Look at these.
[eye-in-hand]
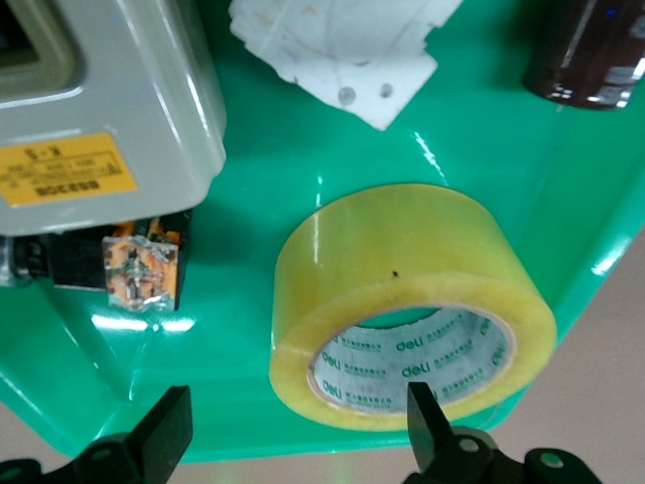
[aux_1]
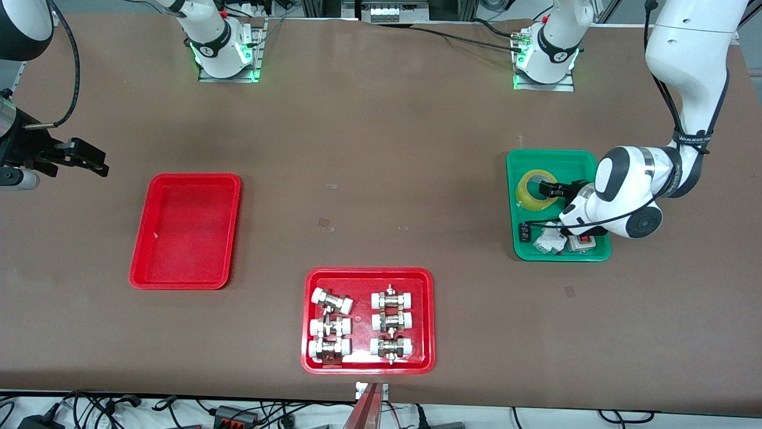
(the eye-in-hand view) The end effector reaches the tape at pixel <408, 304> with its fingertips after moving 0.04 m to the right, 0.04 m up and 0.03 m back.
